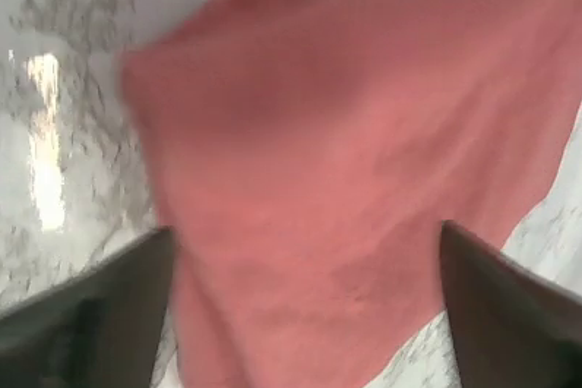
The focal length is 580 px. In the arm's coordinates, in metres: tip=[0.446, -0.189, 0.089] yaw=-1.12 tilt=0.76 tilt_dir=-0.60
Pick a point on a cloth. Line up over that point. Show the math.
Cloth: at (316, 128)
Going straight down, the gripper lands at: (223, 175)
Gap right in the picture ≈ 0.031 m
Gap up in the picture ≈ 0.008 m
Picture right, in the arm's axes = (cos(yaw), sin(yaw)) = (cos(-1.12), sin(-1.12)) = (0.436, -0.900)
Picture up, in the arm's axes = (-sin(yaw), cos(yaw)) = (0.900, 0.436)
Move = gap right × picture right + gap up × picture up = 0.031 × (0.436, -0.900) + 0.008 × (0.900, 0.436) = (0.021, -0.024) m
Goal = tip + move = (0.446, -0.189) + (0.021, -0.024) = (0.467, -0.213) m
Distance to move = √(0.021² + (-0.024)²) = 0.032 m
Lined up before the move (within 0.02 m)? 0.032 ≥ 0.02, so no
